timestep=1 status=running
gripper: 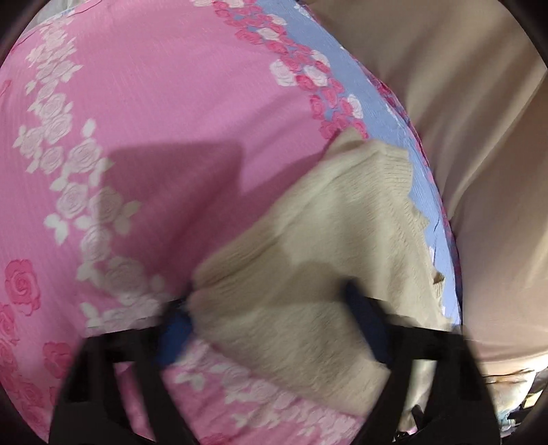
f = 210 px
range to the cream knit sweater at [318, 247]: 129 mm
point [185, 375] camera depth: 95 mm
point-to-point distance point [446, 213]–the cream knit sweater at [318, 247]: 559 mm
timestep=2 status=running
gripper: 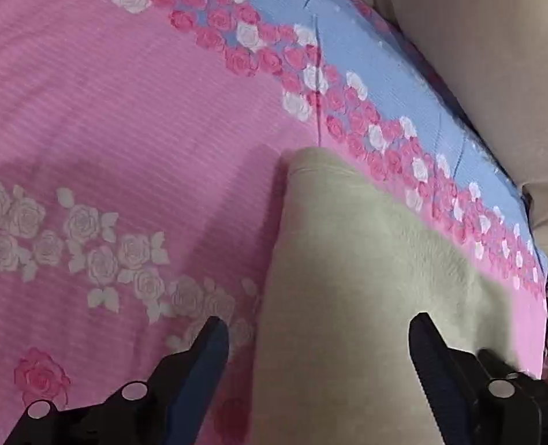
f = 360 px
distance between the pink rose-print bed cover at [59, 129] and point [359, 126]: 300 mm
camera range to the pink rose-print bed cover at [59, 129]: 191 mm
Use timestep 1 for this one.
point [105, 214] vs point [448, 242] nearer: Point [105, 214]
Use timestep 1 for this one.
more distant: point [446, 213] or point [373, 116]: Point [446, 213]
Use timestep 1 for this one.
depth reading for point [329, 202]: 140 mm
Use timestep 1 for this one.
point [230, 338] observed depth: 97 mm
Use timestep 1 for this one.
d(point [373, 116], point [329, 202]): 212 mm
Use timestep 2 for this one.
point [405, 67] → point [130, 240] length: 503 mm
